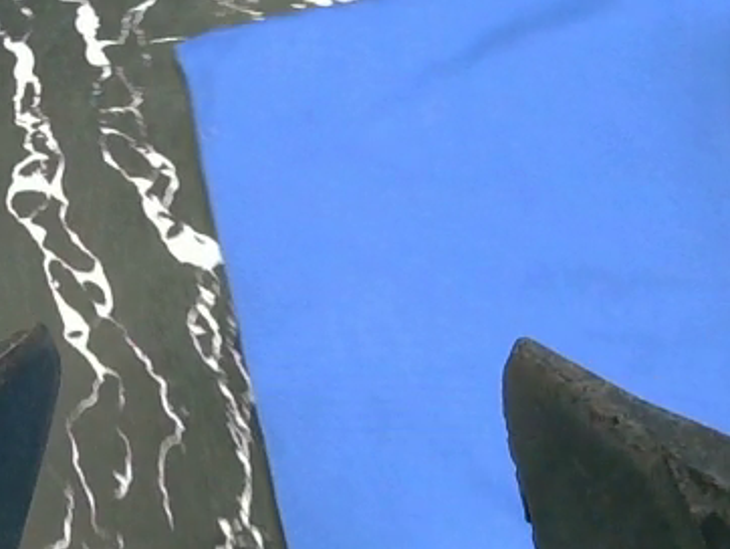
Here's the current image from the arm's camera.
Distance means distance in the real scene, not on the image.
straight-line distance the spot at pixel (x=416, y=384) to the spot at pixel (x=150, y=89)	17.1 cm
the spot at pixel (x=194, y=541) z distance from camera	32.8 cm
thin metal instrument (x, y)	not found
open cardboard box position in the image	not visible
